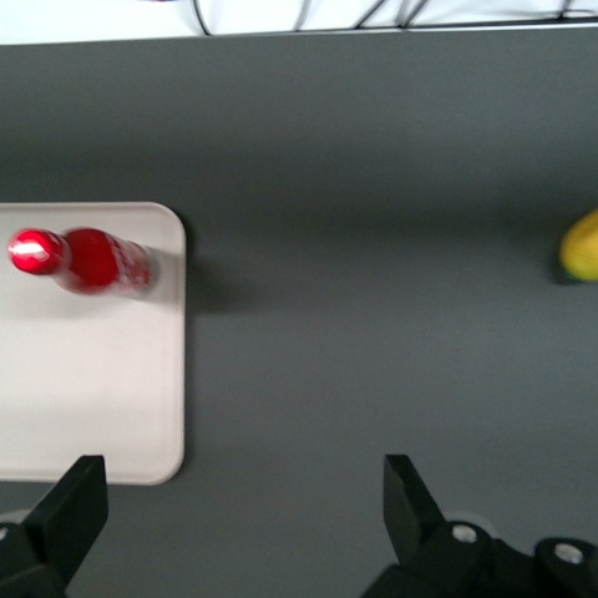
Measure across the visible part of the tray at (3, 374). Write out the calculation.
True size ≈ 26.9 cm
Edges: (25, 204), (25, 479)
Apparent size = 479 - 204 = 275 px
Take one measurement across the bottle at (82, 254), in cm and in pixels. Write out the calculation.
True size ≈ 4.6 cm
Edges: (80, 293), (84, 228)
Apparent size = √((84 - 80)² + (293 - 228)²) = 65 px
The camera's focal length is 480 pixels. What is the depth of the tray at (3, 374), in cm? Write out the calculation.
Depth = focal length · true size / apparent size = 480 · 26.9 / 275 = 47.0 cm
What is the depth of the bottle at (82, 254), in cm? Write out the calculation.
Depth = focal length · true size / apparent size = 480 · 4.6 / 65 = 34.0 cm
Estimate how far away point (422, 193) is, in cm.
45.8
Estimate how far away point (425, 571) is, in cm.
8.3
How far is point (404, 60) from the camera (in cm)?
46.1
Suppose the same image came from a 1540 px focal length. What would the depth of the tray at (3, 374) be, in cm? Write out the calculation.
Depth = focal length · true size / apparent size = 1540 · 26.9 / 275 = 150.6 cm
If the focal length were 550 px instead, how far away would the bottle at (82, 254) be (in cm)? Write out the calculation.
Depth = focal length · true size / apparent size = 550 · 4.6 / 65 = 38.9 cm
